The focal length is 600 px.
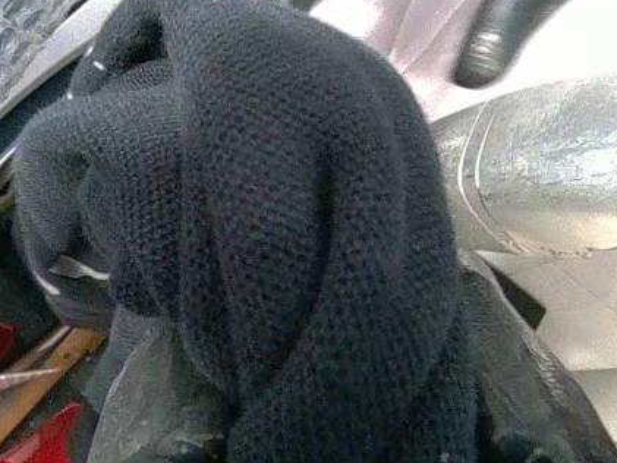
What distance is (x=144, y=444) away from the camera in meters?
0.059

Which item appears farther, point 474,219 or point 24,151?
point 474,219

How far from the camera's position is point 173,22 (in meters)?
0.069

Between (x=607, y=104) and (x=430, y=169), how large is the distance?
246 mm

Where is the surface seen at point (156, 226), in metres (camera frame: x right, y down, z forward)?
(-0.016, -0.001, 0.061)

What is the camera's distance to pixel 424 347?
0.059 m

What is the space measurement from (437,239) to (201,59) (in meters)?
0.031

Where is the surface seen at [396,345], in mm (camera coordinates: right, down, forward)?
(8, 11, 58)

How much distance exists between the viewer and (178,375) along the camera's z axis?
64mm

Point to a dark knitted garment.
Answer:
(273, 226)

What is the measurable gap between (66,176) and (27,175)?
0.012 metres

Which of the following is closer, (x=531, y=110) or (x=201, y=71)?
(x=201, y=71)

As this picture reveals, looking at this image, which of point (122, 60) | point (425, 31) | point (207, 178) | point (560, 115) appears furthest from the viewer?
point (425, 31)

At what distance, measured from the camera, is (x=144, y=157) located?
0.203 feet

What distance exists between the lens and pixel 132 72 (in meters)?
0.079

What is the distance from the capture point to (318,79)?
6.0 cm

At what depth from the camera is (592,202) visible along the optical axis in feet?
0.922

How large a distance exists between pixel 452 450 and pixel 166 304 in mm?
31
